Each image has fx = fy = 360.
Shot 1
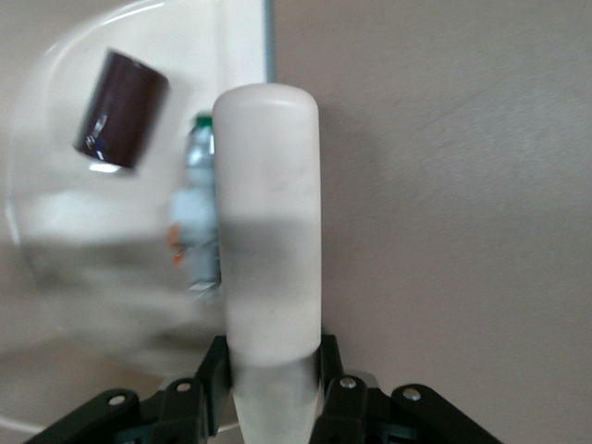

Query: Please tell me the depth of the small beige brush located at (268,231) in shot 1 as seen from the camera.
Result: Around 0.133 meters.
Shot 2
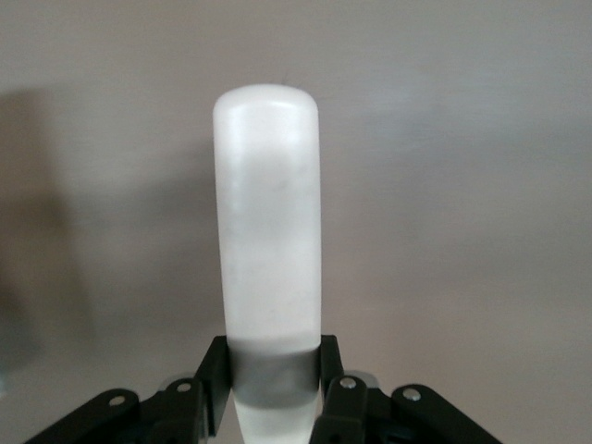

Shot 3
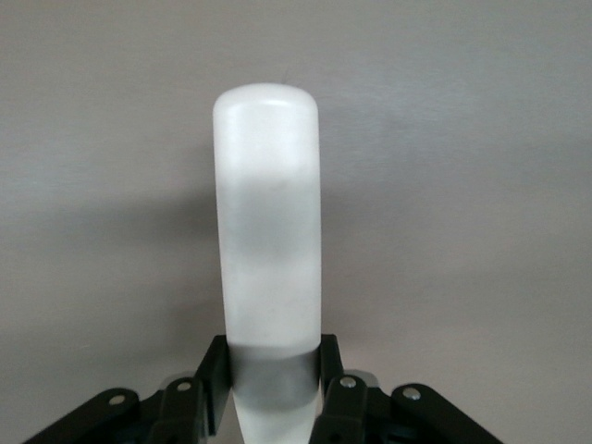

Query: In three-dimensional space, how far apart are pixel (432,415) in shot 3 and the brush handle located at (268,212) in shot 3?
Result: Looks like 0.081 meters.
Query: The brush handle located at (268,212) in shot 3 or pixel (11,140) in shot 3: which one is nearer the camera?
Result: The brush handle located at (268,212) in shot 3 is closer.
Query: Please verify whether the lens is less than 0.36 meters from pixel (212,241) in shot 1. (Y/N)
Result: Y
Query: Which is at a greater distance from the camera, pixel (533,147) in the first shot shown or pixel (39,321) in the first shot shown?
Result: Pixel (39,321) in the first shot shown is deeper.
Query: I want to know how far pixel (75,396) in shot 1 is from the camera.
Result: 0.210 meters or so.
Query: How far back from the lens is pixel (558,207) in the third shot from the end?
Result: About 0.177 meters.
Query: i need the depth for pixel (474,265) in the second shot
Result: 0.297 meters.
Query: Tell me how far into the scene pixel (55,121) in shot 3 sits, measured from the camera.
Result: 0.212 meters, roughly.
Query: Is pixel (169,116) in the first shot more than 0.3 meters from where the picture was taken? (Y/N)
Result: N
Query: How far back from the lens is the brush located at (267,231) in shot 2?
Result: About 0.136 meters from the camera.
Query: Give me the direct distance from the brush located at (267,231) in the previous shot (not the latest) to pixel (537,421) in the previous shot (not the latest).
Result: roughly 0.349 meters
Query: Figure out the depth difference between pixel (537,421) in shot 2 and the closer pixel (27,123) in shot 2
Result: Approximately 0.056 meters.
